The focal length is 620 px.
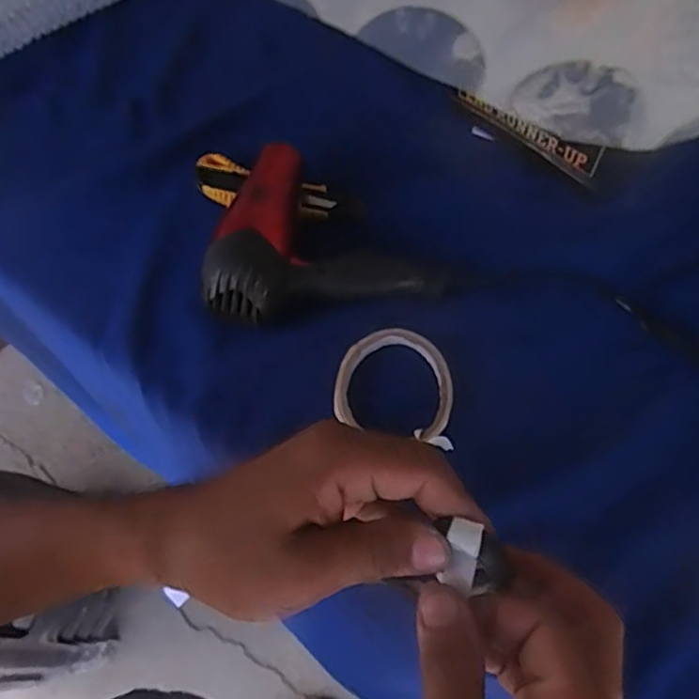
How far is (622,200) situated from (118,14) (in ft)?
1.767

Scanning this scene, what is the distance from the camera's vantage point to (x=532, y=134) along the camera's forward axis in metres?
0.512

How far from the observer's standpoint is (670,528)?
1.299 ft

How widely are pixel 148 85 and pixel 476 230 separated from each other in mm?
349

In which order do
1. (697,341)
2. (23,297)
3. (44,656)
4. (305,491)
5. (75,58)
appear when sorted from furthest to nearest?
(44,656)
(75,58)
(23,297)
(697,341)
(305,491)

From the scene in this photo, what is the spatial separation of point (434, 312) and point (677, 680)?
0.278m

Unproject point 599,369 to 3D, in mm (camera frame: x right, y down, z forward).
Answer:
(183, 15, 452)

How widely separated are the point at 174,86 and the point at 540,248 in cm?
37.0

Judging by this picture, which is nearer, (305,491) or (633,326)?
(305,491)

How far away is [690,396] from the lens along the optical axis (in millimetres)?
433

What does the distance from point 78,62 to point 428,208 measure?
0.396 m

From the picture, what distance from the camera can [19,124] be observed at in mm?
594

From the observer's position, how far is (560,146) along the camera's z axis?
501mm

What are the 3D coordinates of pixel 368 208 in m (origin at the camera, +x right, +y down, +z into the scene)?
(0.016, -0.119, 0.519)

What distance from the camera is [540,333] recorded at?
1.530 feet

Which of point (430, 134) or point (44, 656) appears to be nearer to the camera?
point (430, 134)

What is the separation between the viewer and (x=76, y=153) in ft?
1.878

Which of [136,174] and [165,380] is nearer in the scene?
[165,380]

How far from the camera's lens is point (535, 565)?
0.263m

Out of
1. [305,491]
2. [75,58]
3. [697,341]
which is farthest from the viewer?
[75,58]

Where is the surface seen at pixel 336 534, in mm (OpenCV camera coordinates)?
(-5, 73, 245)

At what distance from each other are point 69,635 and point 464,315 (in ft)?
3.179

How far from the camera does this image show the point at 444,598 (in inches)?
9.58
